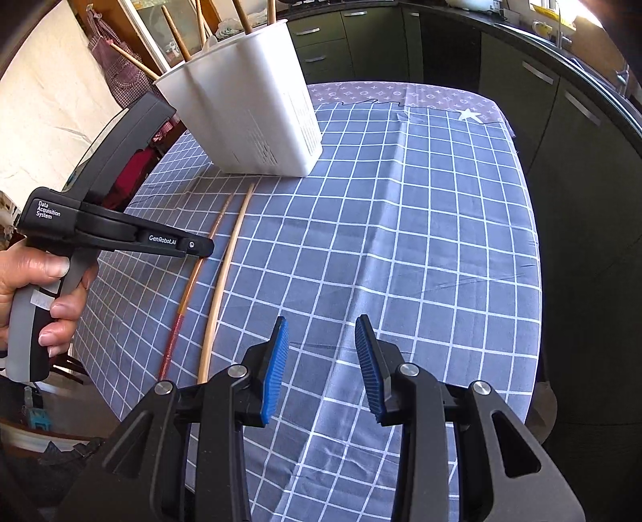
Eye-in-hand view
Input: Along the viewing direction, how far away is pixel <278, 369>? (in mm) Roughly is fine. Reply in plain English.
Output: Roughly 90 millimetres from the viewpoint.
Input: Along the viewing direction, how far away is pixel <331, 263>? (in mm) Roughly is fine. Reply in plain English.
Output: Roughly 196 millimetres from the viewpoint.
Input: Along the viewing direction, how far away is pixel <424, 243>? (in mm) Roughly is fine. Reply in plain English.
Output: Roughly 183 millimetres from the viewpoint.
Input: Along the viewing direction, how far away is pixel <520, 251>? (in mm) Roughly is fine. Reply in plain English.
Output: Roughly 156 millimetres from the viewpoint.
